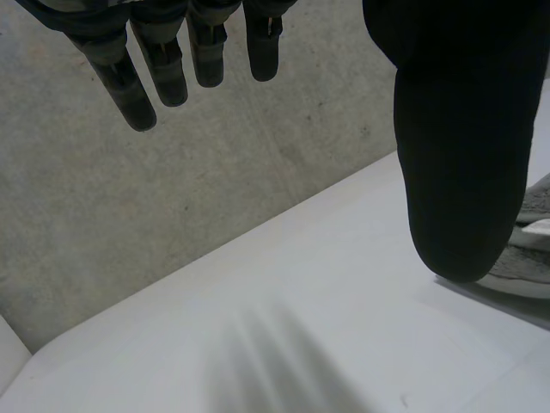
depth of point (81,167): 59.1 centimeters
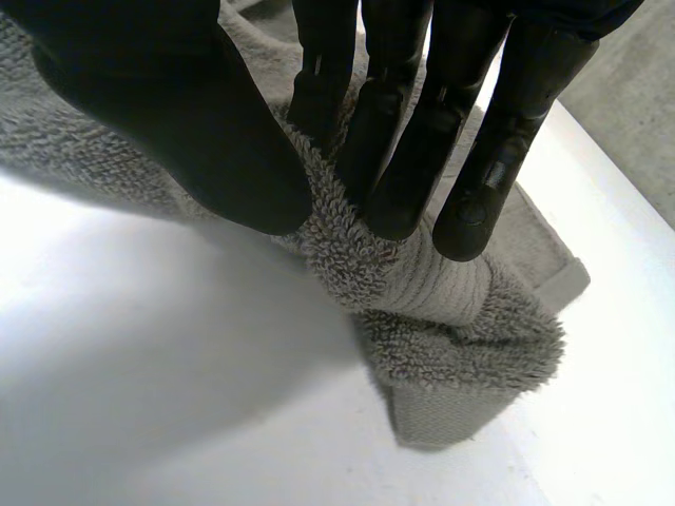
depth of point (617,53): 57.4 centimeters
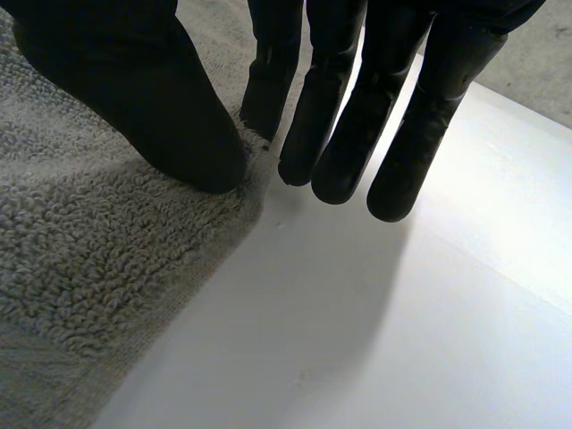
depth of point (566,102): 54.3 centimeters
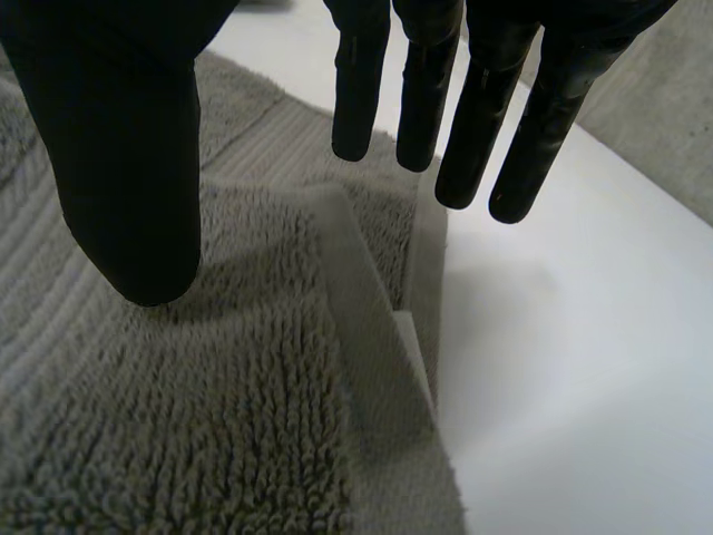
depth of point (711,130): 43.4 centimeters
